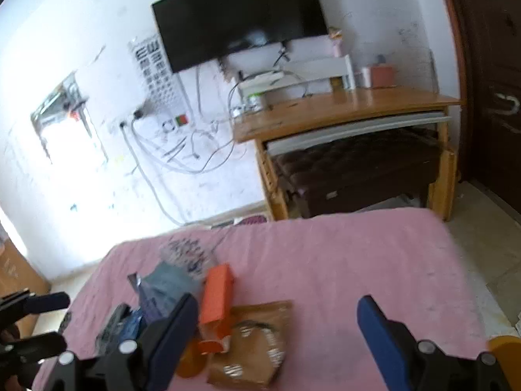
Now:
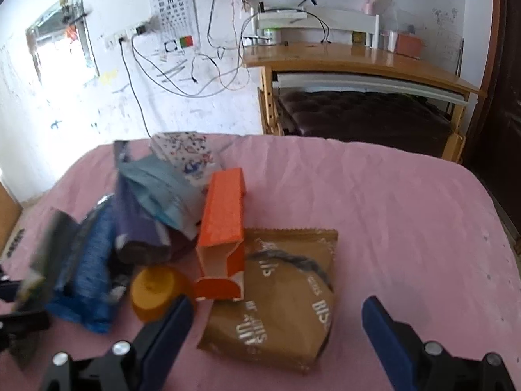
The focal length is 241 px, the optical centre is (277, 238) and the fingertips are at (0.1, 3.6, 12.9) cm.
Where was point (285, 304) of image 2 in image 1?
[253, 352]
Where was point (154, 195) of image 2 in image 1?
[171, 296]
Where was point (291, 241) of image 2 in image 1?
[262, 312]
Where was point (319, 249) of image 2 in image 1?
[277, 316]
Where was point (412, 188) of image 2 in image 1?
[362, 249]
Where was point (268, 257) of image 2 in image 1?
[246, 324]
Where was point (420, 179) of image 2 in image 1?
[370, 238]
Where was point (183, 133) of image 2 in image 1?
[181, 240]
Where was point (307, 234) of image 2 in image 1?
[271, 306]
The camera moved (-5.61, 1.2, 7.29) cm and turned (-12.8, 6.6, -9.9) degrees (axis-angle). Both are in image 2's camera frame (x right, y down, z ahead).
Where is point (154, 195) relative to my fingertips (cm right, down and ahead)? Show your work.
Match in image 1: (171, 296)
Lens distortion: too large to triangulate
Depth ~ 13.5 cm
Right of the camera ~ -7.7 cm
Down from the camera ~ -2.7 cm
Offset = (right, down, depth) - fingertips = (-7.7, -2.7, 13.5) - (0.1, 3.6, 12.9) = (-7.8, -6.3, 0.6) cm
Is that point where the fingertips would close? no
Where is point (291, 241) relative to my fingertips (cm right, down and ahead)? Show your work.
Match in image 1: (262, 312)
Lens distortion: small
Without the rotation = (262, 312) rotated by (12.8, -6.6, 9.9) degrees = (227, 251)
Disparity in x = 227 - 291 = -64 px
Pixels from centre = 227 - 277 = -50 px
Depth = (focal length * move right - pixels from centre * move ahead) / disparity = (241 * (-5.61) - (-50) * 7.29) / (-64) = (-1352.01 - (-364.5)) / (-64) = -987.51 / (-64) = 15.4 cm
Right of the camera = (x - centre x) * depth / focal length = (291 - 277) * 15.4 / 241 = 0.9 cm
Down from the camera = (y - centre y) * depth / focal length = (241 - 238) * 15.4 / 241 = 0.2 cm
Offset = (right, down, depth) - fingertips = (0.9, 0.2, 15.4) - (0.1, 3.6, 12.9) = (0.8, -3.4, 2.5) cm
Is that point where the fingertips would close? no
